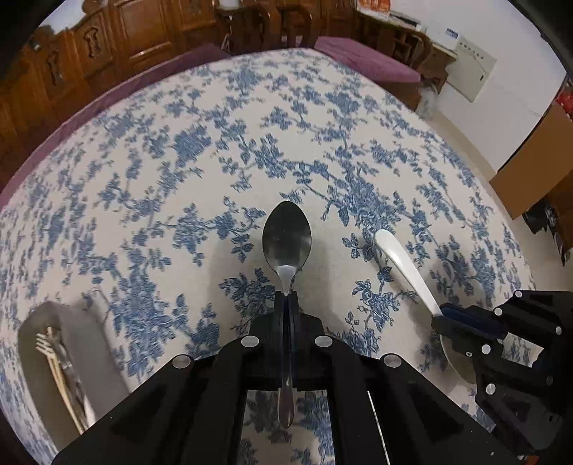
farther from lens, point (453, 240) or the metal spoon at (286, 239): point (453, 240)
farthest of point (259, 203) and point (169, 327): point (259, 203)
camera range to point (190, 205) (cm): 19.1
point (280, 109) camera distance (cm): 25.8
